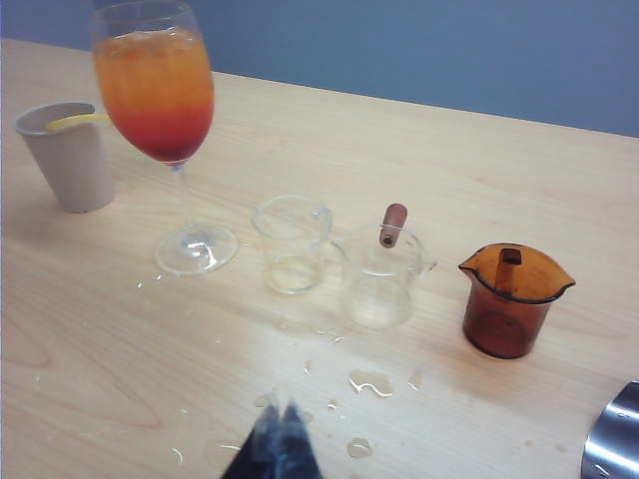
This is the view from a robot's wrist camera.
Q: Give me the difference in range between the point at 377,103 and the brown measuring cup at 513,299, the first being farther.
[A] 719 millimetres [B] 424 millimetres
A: B
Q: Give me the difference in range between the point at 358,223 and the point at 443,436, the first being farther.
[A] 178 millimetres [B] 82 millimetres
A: A
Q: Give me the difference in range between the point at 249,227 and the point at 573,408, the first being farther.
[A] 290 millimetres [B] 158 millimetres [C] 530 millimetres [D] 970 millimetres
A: B
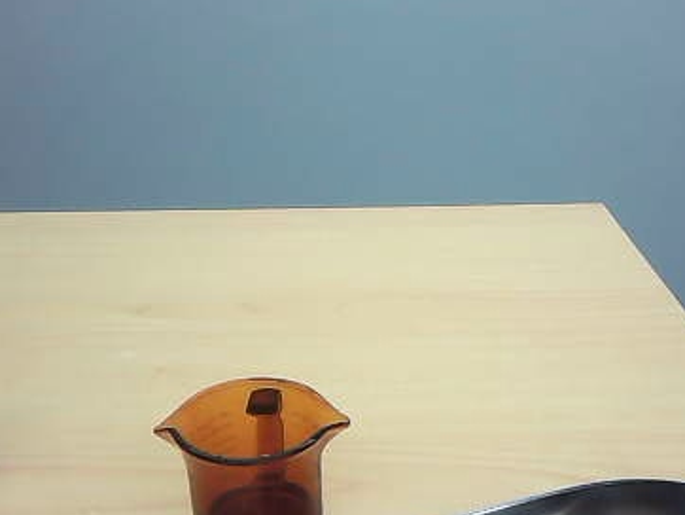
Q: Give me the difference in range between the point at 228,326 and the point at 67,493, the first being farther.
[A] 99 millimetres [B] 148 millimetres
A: B
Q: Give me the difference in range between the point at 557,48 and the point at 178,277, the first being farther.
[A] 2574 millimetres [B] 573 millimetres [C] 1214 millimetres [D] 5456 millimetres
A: C
